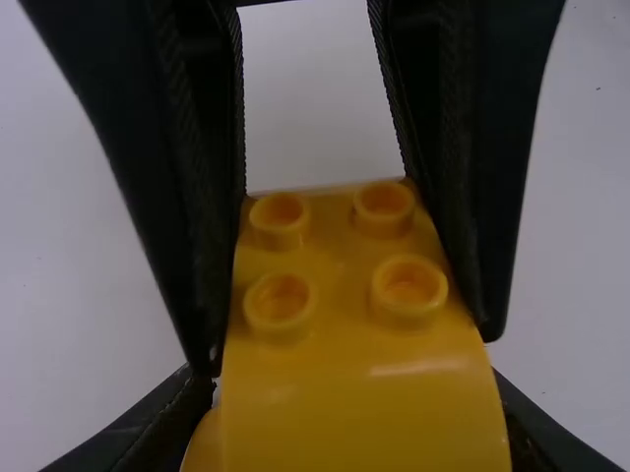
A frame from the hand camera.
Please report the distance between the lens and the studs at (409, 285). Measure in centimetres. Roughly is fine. 6
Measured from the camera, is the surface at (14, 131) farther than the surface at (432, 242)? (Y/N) Y
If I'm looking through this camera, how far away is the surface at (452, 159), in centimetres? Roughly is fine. 5
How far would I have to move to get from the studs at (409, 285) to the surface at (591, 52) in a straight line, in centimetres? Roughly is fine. 24
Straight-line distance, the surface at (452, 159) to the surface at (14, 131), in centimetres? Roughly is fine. 22
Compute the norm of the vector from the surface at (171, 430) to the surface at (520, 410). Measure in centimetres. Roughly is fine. 6
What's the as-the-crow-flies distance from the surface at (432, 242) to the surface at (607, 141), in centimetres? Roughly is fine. 16
